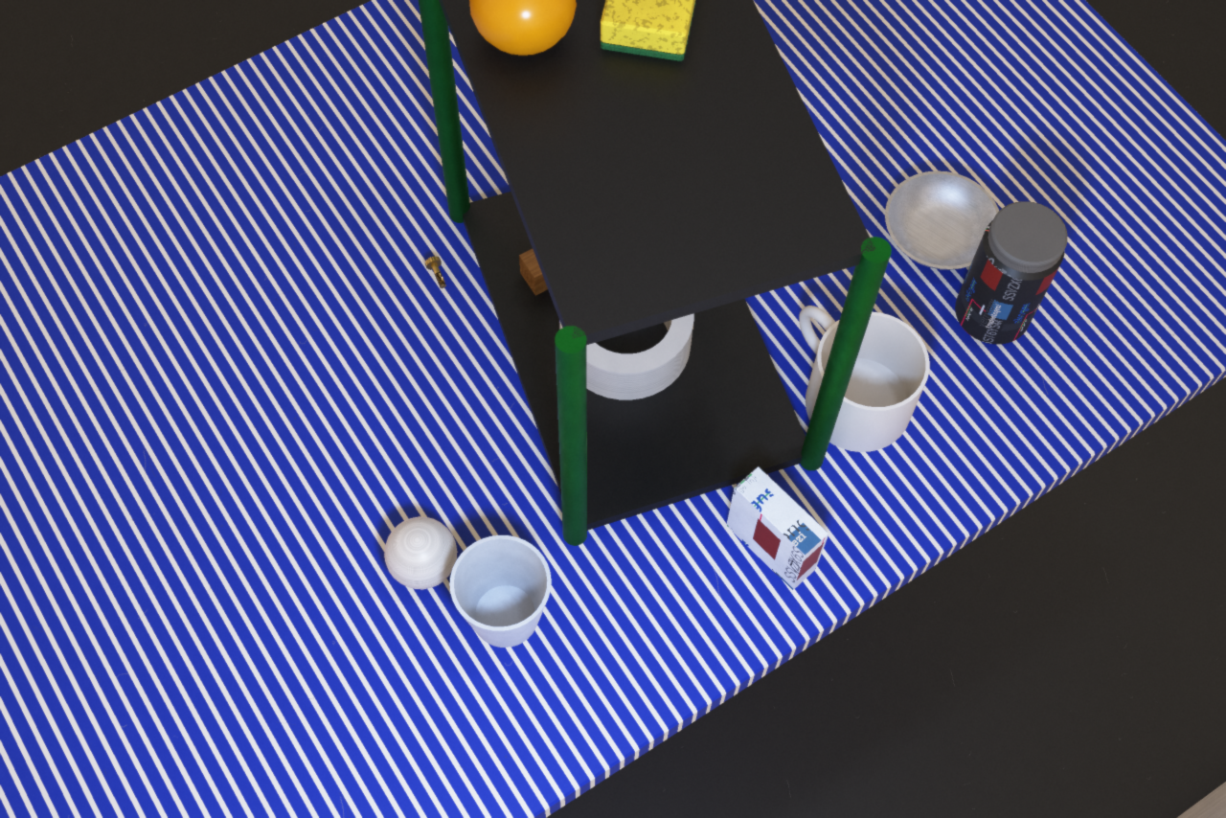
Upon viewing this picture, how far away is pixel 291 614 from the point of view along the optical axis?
122.1 cm

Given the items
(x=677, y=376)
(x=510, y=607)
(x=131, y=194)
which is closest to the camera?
(x=510, y=607)

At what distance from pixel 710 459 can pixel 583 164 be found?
0.337 meters

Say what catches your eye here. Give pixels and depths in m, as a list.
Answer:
- jar (1010, 272): 1.237 m
- bowl (939, 218): 1.391 m

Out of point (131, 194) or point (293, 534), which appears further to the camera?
point (131, 194)

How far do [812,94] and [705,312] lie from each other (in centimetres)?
26.9

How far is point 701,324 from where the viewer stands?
132.8 cm

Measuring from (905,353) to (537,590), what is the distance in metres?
0.364

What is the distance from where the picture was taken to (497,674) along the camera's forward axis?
3.943 feet

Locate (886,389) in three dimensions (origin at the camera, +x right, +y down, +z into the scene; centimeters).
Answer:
(23.3, -1.7, 131.3)

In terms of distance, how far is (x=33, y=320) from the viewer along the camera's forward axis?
1.337 meters

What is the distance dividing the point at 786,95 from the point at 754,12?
0.243 ft

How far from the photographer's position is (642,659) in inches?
47.60

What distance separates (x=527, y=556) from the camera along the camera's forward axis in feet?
3.873

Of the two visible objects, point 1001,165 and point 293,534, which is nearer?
point 293,534

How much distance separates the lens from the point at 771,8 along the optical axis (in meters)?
1.502

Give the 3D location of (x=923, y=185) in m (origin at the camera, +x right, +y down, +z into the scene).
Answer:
(0.280, -0.201, 1.391)

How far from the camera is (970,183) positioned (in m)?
1.383
